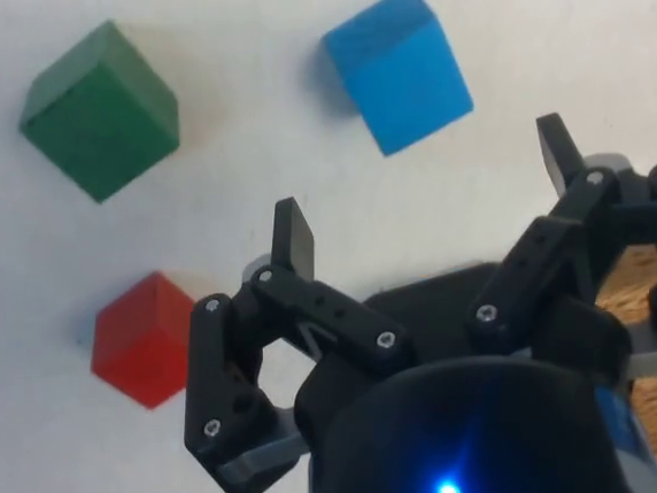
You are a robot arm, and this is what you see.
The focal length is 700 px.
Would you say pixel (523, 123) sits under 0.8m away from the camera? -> yes
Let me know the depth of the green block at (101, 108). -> approximately 30.0cm
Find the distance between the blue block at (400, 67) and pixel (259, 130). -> approximately 9.3cm
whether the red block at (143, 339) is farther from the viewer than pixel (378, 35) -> yes
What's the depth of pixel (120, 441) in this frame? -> approximately 50.0cm
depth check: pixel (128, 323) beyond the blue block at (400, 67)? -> yes
